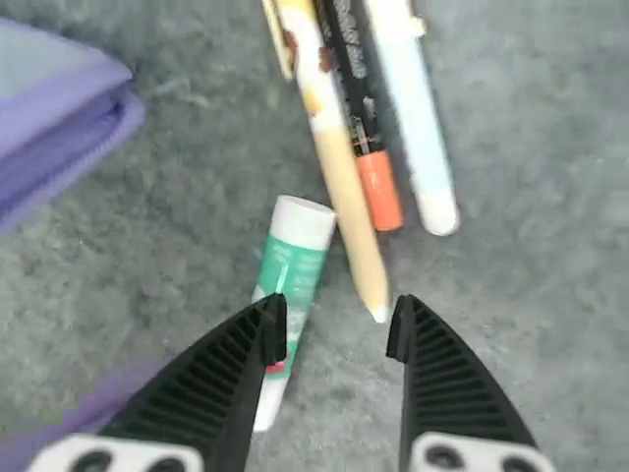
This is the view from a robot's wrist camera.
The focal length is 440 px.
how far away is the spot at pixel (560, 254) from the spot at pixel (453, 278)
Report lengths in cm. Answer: 4
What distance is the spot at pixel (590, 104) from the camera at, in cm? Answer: 15
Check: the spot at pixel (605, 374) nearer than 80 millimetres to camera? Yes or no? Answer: no
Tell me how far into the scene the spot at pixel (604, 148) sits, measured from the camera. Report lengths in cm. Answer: 15
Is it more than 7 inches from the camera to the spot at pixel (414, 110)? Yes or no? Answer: no
